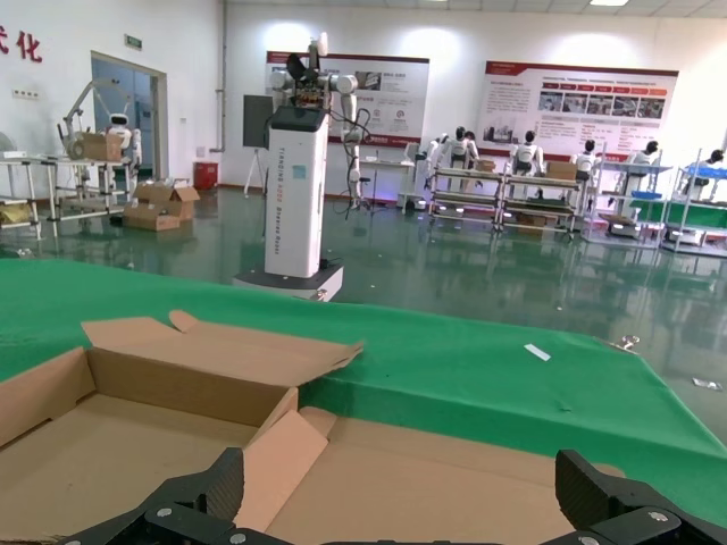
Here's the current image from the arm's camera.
Please report the distance between the lens and the surface at column 414, row 363. Measure in cm.
approximately 61 cm
Please report the distance between the lens and the surface at column 135, row 224. Measure in cm.
approximately 474 cm
Please report the distance between the lens and the surface at column 515, row 70. Measure in cm.
approximately 601 cm
Please report the distance between the lens and the empty box seen at column 125, row 426. Measure in cm.
approximately 44 cm
Please report the distance between the lens and the surface at column 652, row 317. Measure in cm.
approximately 322 cm
Please report the distance between the lens and the surface at column 284, row 25. Measure in cm.
approximately 635 cm
